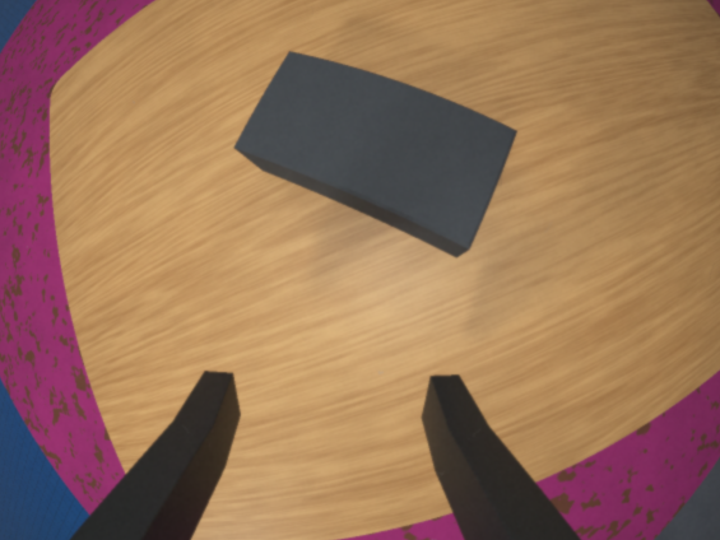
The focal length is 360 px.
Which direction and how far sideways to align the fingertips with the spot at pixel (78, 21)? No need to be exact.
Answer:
Probably 20 centimetres left.
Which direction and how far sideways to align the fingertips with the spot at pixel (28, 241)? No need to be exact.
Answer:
Probably 20 centimetres left.
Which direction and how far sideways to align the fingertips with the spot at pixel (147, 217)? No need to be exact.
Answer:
Probably 9 centimetres left.
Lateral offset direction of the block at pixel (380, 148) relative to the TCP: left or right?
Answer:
Right, I think.
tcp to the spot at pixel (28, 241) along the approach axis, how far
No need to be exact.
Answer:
Close to 9 centimetres.
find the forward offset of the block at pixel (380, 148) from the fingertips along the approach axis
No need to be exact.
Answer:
3 centimetres from the fingertips.
